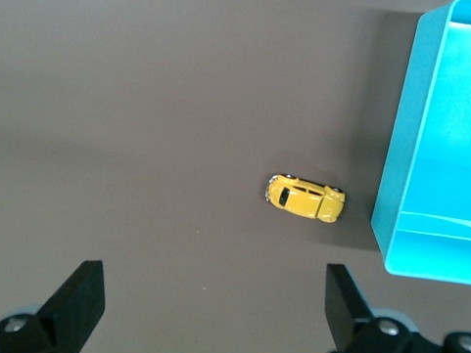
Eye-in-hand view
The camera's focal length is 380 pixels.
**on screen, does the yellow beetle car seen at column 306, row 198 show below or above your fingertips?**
above

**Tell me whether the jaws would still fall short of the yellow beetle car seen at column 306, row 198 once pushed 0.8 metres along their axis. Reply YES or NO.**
NO

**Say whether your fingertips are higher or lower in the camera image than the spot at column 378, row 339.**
higher

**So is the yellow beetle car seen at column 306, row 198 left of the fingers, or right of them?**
right

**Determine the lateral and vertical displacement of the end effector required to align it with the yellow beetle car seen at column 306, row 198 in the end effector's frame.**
0.100 metres right and 0.067 metres down

